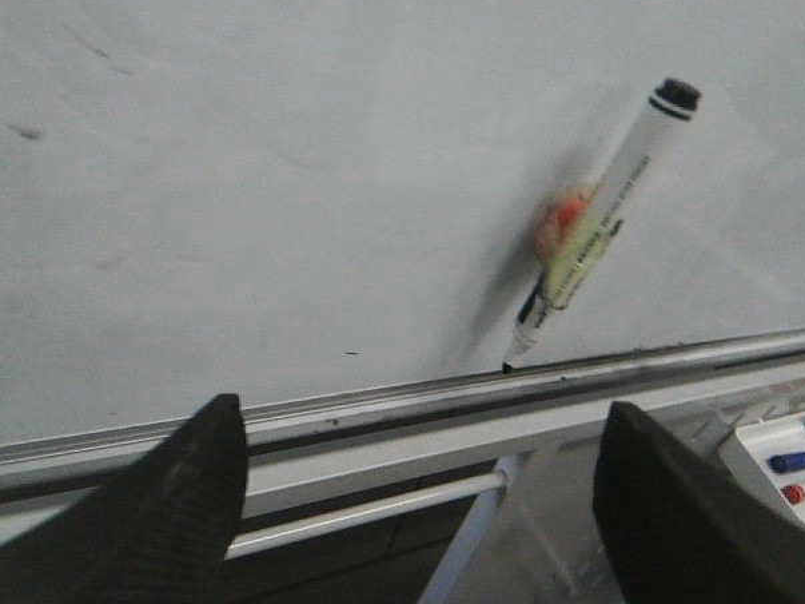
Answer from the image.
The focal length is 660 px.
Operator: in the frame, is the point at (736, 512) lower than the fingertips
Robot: yes
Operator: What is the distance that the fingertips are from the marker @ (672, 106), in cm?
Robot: 15
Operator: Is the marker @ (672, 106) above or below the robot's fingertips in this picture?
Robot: above
